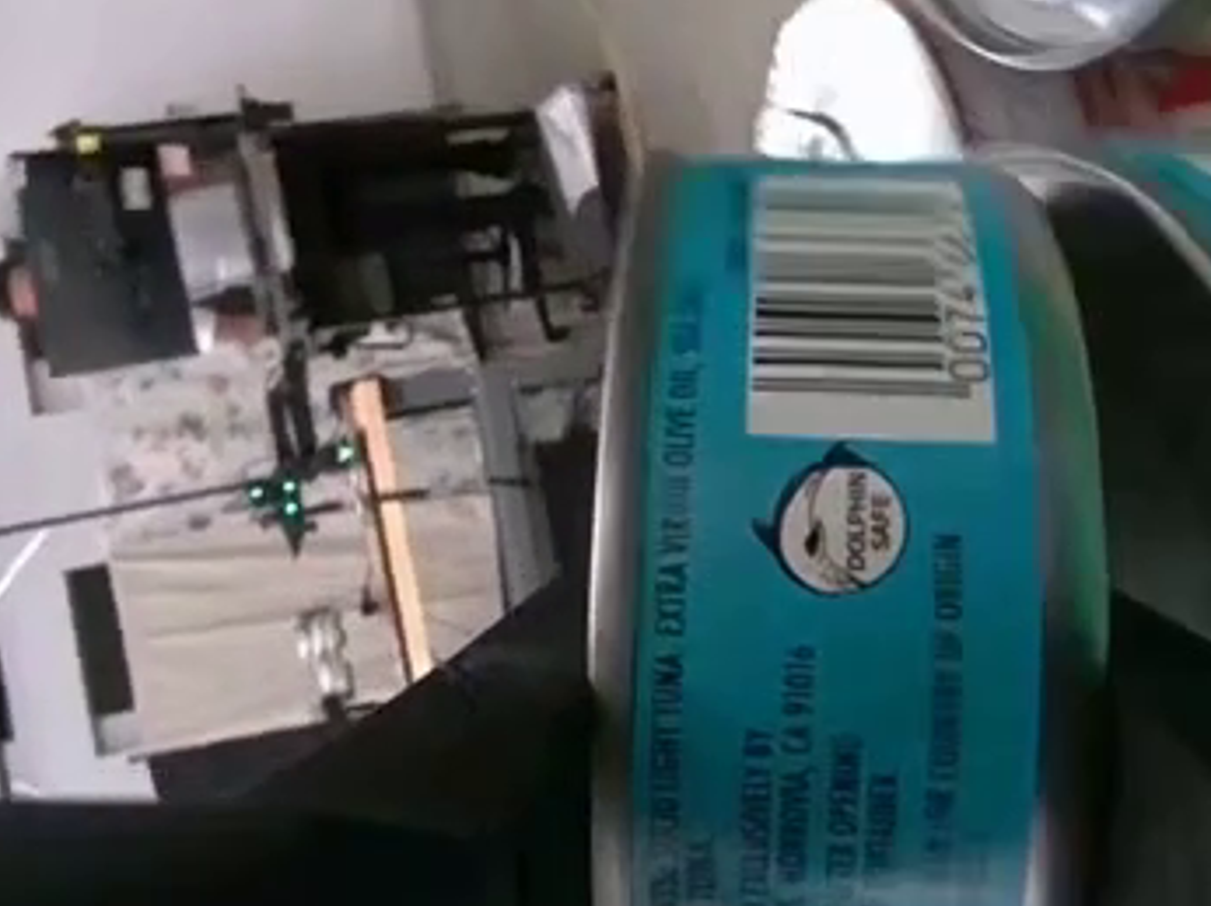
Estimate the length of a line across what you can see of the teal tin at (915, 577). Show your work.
Real size ≈ 3.4 cm
Opposite edges: (593, 574), (1104, 579)
Apparent size = √((1104 - 593)² + (579 - 574)²) = 511 px
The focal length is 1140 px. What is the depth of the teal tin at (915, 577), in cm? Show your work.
Distance = focal length · real size / apparent size = 1140 · 3.4 / 511 = 7.6 cm
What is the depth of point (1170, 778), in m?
0.069
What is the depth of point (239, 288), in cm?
297.9
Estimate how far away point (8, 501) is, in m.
3.572
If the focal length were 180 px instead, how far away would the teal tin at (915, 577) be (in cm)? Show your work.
Distance = focal length · real size / apparent size = 180 · 3.4 / 511 = 1.2 cm
